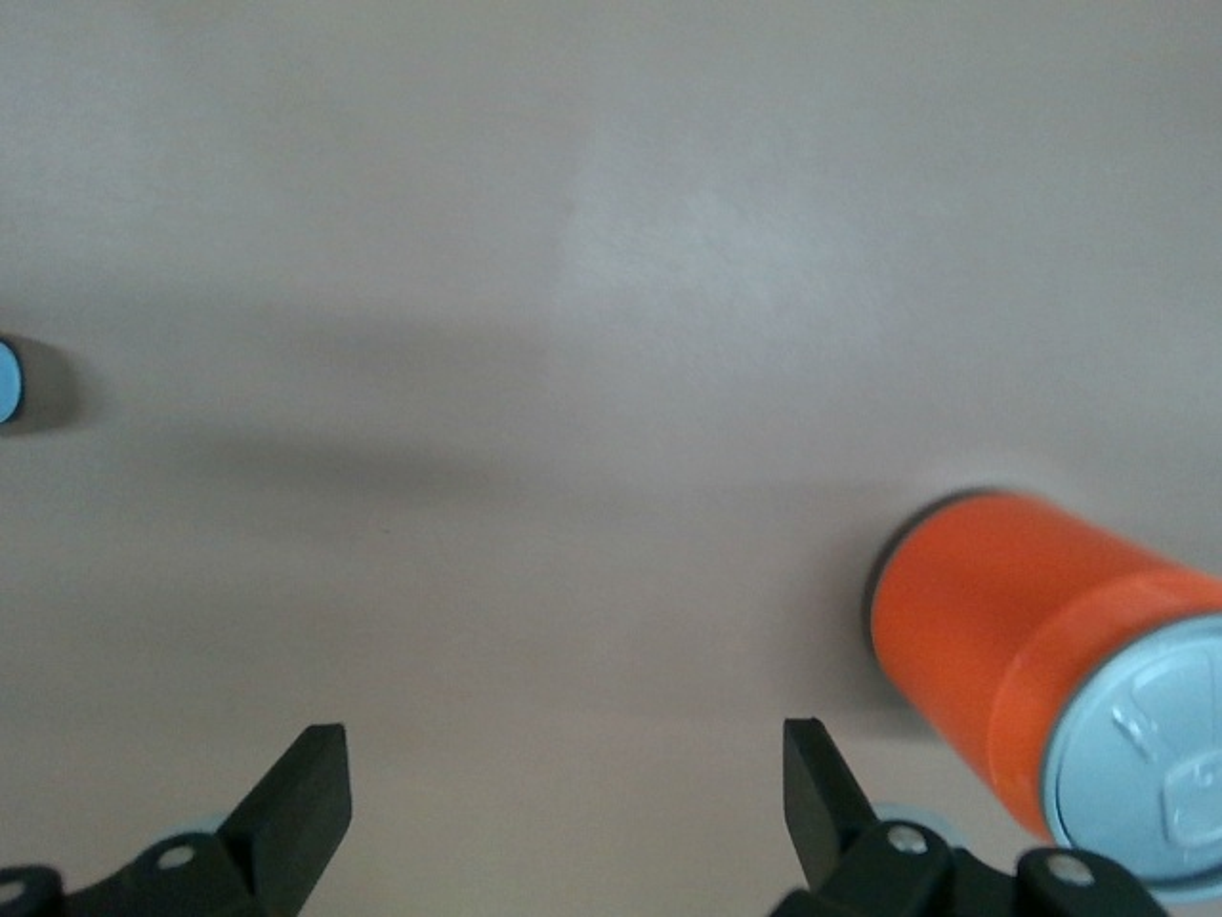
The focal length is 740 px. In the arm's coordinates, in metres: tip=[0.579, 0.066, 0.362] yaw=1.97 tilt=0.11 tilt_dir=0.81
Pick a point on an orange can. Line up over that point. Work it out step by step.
Orange can: at (1058, 648)
Where the gripper would land: (571, 434)
Offset right in the picture ≈ 0.251 m
Offset up in the picture ≈ -0.089 m
Picture right, in the arm's axes = (cos(yaw), sin(yaw)) = (cos(1.97), sin(1.97)) = (-0.389, 0.921)
Picture up, in the arm's axes = (-sin(yaw), cos(yaw)) = (-0.921, -0.389)
Move = offset right × picture right + offset up × picture up = 0.251 × (-0.389, 0.921) + (-0.089) × (-0.921, -0.389) = (-0.016, 0.266) m
Goal = tip + move = (0.579, 0.066) + (-0.016, 0.266) = (0.563, 0.332) m
Length of the move = √((-0.016)² + 0.266²) = 0.266 m
Lined up before the move (within 0.02 m)? 0.266 ≥ 0.02, so no
